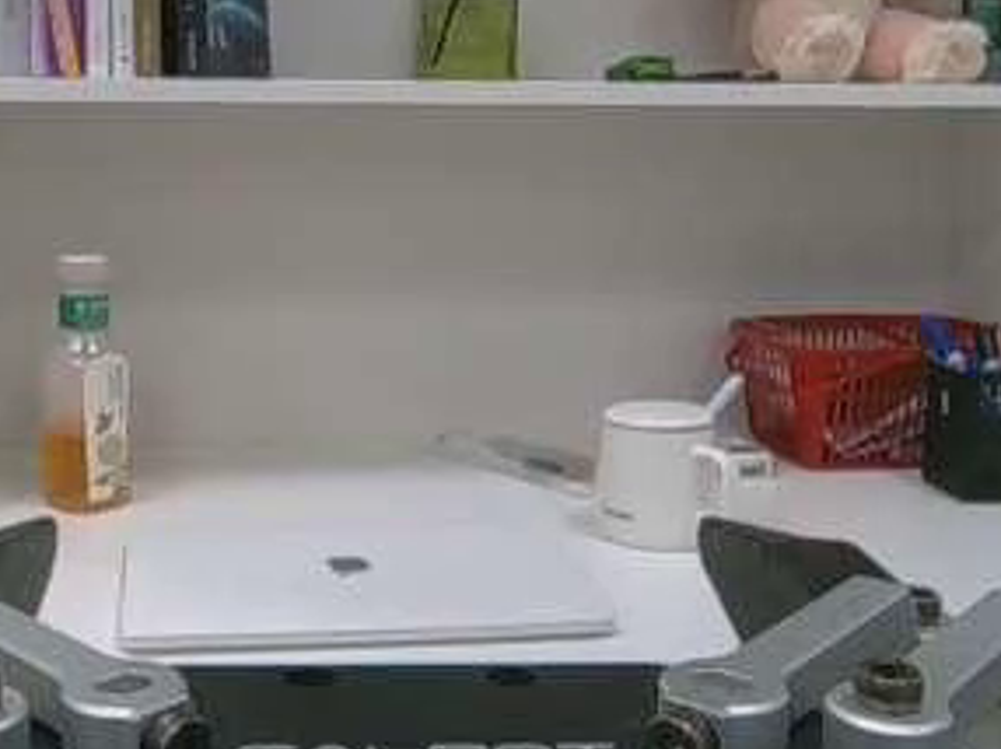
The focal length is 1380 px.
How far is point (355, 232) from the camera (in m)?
1.333
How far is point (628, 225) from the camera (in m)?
1.362
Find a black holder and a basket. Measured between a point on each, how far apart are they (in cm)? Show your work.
Black holder: pixel (985, 418), depth ≈ 113.1 cm
Basket: pixel (838, 383), depth ≈ 121.4 cm
Offset in the image plane ≈ 9.3 cm
Depth offset = 121.4 - 113.1 = 8.3 cm
Distance = √(offset in the image plane² + depth offset²) = √(9.3² + 8.3²) = 12.5 cm
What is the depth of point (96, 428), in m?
1.091
